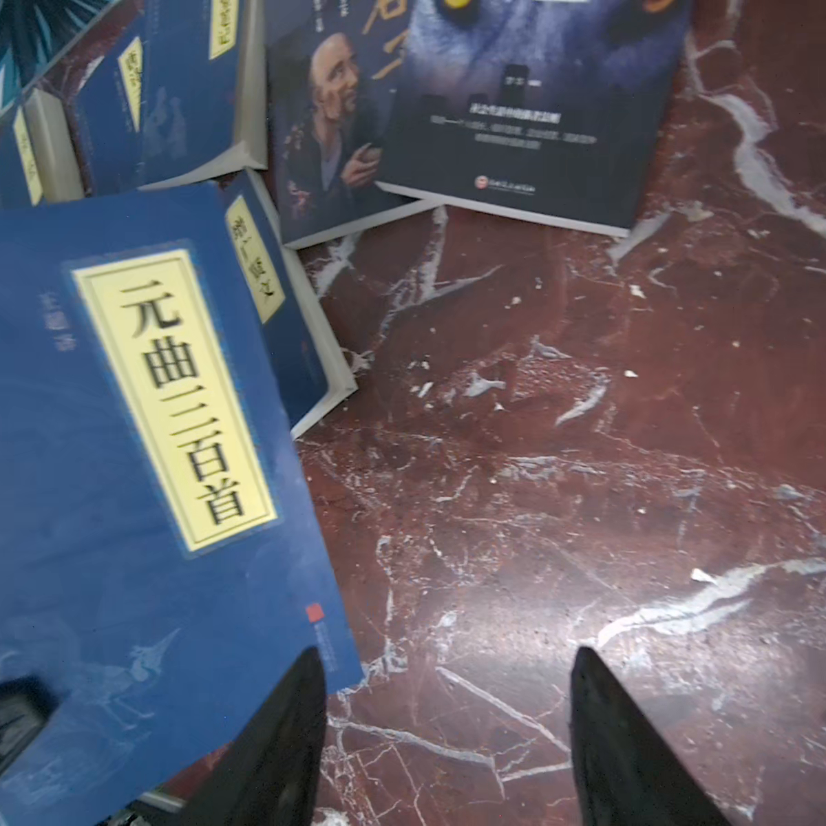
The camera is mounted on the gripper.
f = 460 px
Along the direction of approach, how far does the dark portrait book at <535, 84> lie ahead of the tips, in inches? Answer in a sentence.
To be level with the dark portrait book at <535, 84>, the gripper must still advance 8.9 inches.
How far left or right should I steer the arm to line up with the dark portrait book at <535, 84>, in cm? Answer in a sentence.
The side offset from the fingertips to the dark portrait book at <535, 84> works out to 4.6 centimeters right.
